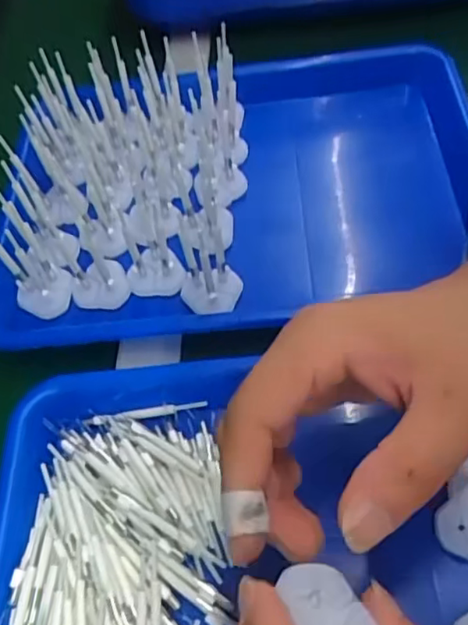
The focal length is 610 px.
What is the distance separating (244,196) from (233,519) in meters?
0.277

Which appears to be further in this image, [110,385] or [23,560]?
[110,385]

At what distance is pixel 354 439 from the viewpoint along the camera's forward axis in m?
0.298

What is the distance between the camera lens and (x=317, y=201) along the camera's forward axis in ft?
1.422

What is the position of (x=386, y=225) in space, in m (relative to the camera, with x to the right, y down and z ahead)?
(0.101, -0.057, 0.407)

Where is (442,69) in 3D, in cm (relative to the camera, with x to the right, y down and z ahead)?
(15.9, -18.5, 47.2)

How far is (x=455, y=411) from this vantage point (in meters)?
0.203

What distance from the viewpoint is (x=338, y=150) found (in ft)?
1.485

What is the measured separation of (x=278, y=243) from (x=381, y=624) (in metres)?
0.268

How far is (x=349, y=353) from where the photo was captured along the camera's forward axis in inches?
8.63

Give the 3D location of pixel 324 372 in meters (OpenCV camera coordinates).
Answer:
(0.033, 0.022, 0.219)

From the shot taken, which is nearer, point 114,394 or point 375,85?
point 114,394

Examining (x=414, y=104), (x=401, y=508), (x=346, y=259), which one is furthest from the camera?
(x=414, y=104)

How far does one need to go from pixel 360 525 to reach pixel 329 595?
28 mm

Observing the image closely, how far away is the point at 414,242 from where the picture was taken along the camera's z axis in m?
0.397

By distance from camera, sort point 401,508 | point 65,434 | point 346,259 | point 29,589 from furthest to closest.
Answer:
1. point 346,259
2. point 65,434
3. point 29,589
4. point 401,508

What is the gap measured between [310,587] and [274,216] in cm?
27.9

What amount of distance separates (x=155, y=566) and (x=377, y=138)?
1.112 feet

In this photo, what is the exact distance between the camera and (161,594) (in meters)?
0.279

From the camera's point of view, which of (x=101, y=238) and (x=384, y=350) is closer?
(x=384, y=350)

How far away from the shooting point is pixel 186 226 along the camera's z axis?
40.6cm

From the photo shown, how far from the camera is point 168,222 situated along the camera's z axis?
0.414 metres

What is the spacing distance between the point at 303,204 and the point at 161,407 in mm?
181
